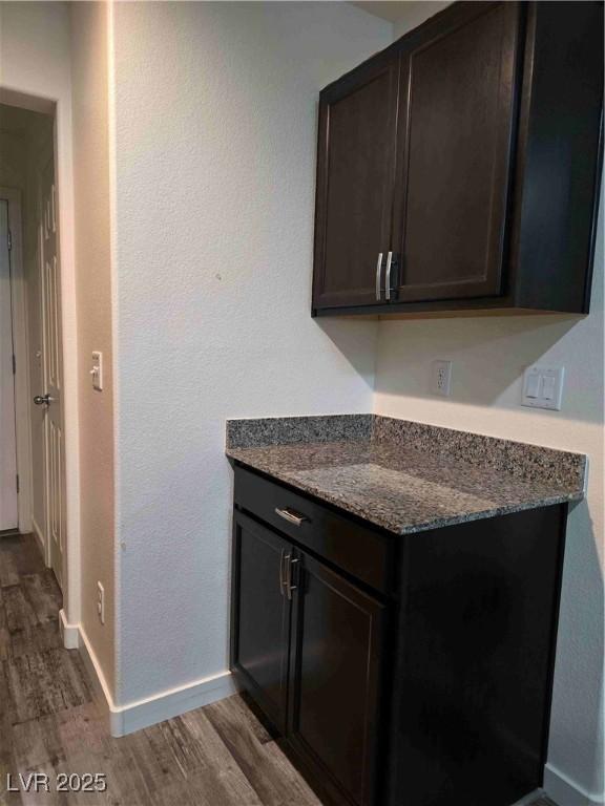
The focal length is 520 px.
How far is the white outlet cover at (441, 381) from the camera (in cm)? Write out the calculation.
Edges: (442, 360), (440, 396)
True span ≈ 12.4 cm
Apparent span = √((442 - 440)² + (396 - 360)²) = 36 px
Depth = focal length · true span / apparent span = 520 · 12.4 / 36 = 179.1 cm
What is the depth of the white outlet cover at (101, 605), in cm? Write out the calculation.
Edges: (100, 581), (101, 623)
True span ≈ 14.6 cm
Apparent span = √((101 - 100)² + (623 - 581)²) = 42 px
Depth = focal length · true span / apparent span = 520 · 14.6 / 42 = 180.8 cm
